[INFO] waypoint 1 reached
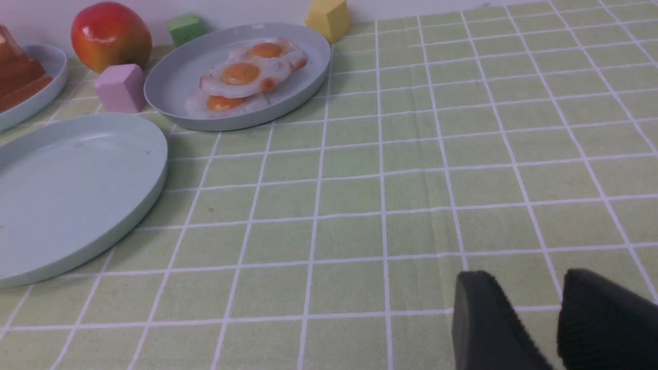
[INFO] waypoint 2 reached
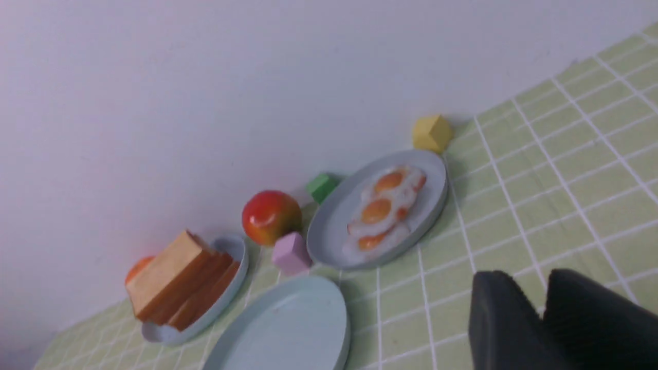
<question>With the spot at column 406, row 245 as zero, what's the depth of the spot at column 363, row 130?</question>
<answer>0.15 meters</answer>
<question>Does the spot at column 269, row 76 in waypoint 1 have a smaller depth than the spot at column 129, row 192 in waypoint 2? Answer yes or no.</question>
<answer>Yes</answer>
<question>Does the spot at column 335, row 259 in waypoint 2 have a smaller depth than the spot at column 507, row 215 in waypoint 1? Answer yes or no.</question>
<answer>No</answer>
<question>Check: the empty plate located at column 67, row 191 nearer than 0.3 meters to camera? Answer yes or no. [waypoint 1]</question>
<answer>No</answer>
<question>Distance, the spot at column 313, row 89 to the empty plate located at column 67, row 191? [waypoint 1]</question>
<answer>0.23 meters</answer>
